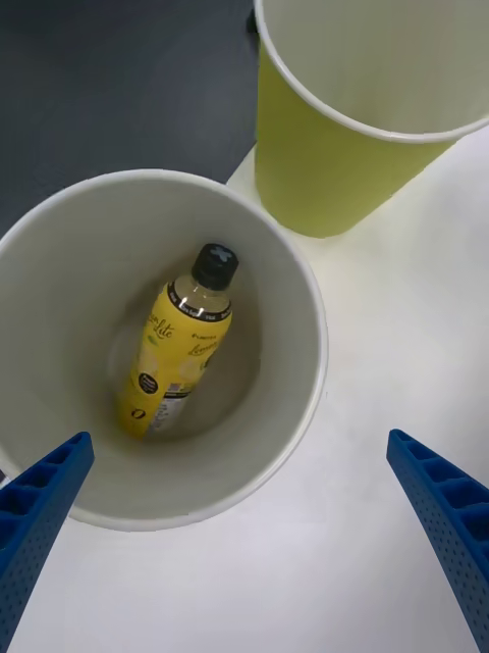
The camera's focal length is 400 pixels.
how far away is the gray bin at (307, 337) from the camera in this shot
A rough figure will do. 26 cm.
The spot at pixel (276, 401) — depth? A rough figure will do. 30 cm.
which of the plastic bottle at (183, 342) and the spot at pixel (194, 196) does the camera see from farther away The plastic bottle at (183, 342).
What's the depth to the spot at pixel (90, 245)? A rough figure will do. 29 cm.
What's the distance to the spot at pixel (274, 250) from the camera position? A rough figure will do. 26 cm.
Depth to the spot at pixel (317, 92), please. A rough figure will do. 45 cm.
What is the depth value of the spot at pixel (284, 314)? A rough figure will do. 29 cm.
